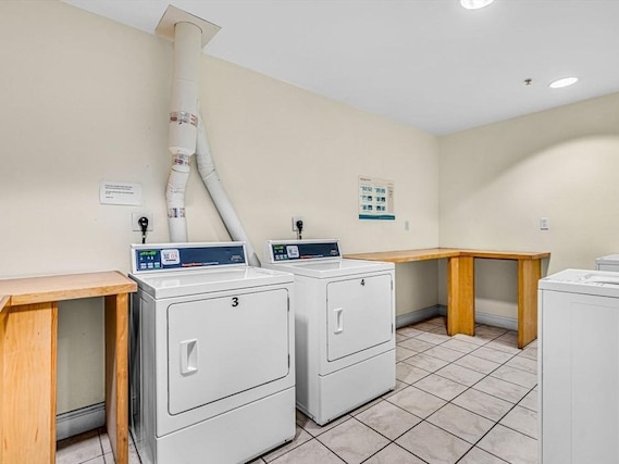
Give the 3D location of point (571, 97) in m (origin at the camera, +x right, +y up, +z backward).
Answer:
(2.42, 1.24, -2.99)

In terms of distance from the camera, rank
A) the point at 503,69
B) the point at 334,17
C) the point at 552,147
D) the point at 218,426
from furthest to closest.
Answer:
the point at 552,147 > the point at 503,69 > the point at 334,17 > the point at 218,426

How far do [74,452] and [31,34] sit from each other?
7.04ft

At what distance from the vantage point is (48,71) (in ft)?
6.00

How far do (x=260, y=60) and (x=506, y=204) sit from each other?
116 inches

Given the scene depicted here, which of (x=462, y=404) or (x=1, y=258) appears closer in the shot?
(x=1, y=258)

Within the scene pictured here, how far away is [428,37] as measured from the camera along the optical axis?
208 centimetres

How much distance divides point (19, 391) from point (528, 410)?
2606mm

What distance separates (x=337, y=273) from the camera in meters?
1.98

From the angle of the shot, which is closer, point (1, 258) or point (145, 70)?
point (1, 258)

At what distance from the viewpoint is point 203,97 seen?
2324mm

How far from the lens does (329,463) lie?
161cm

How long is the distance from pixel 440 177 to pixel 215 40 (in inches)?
122

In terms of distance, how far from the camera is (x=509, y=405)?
2.07m

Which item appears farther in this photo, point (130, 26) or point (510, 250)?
point (510, 250)

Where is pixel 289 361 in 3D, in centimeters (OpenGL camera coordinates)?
(-10, -68, -178)

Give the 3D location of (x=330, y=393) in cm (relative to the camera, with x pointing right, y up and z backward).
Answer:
(12, -94, -193)

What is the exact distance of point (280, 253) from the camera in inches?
97.3

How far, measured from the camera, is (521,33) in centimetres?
201

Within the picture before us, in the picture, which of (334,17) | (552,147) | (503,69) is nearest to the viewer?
(334,17)

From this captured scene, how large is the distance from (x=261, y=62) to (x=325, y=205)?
126cm

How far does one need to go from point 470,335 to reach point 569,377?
7.50 ft

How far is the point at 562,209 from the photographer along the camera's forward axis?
3207 millimetres
